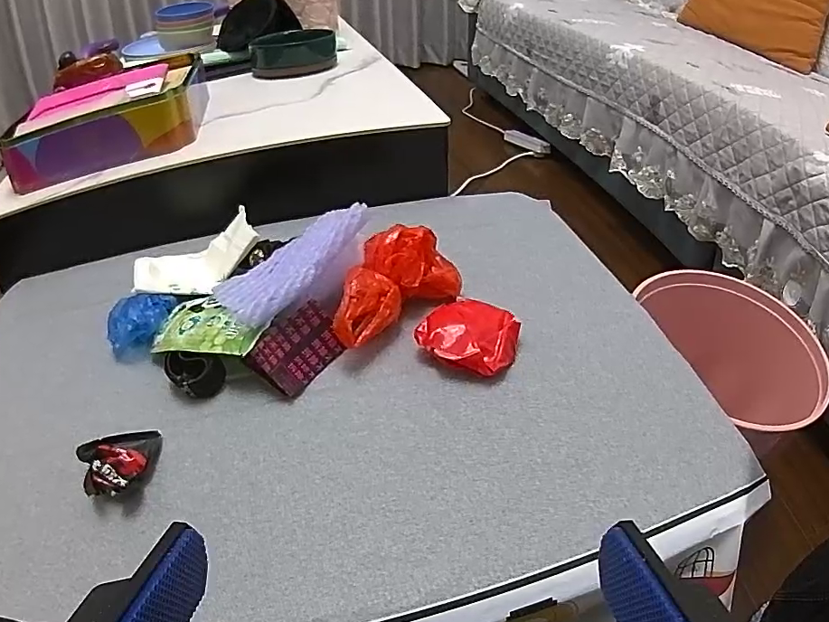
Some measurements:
The pink round bin located at x=763, y=364 lies at roughly 58.6 centimeters from the camera.
Edge to edge, the red wrapper located at x=476, y=336 spans 7.7 centimeters.
From the lens, the red wrapper located at x=476, y=336 is about 43.4 centimeters away.
